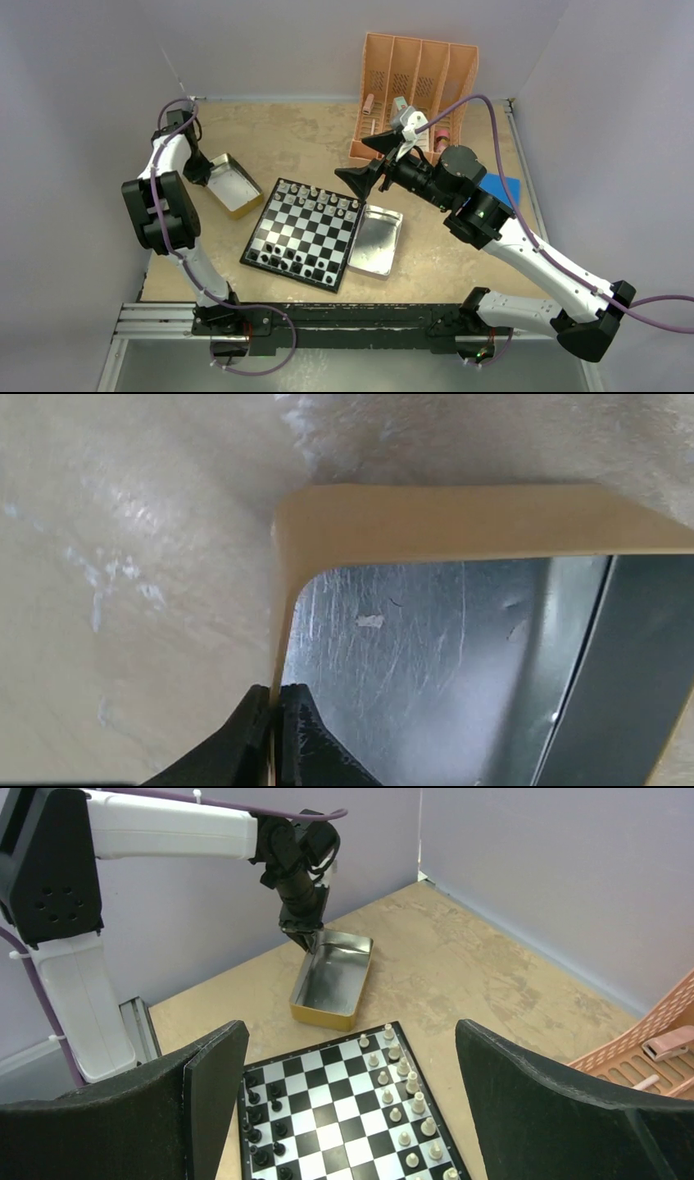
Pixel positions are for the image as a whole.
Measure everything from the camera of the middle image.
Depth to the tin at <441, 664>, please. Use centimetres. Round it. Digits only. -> 19
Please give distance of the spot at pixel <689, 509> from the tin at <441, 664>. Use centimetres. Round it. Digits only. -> 10
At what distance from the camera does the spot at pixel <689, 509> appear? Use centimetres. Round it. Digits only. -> 19
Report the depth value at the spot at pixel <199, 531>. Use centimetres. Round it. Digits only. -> 18
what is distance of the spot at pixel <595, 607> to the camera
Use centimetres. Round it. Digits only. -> 18
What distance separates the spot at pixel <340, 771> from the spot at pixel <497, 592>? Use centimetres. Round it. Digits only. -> 12
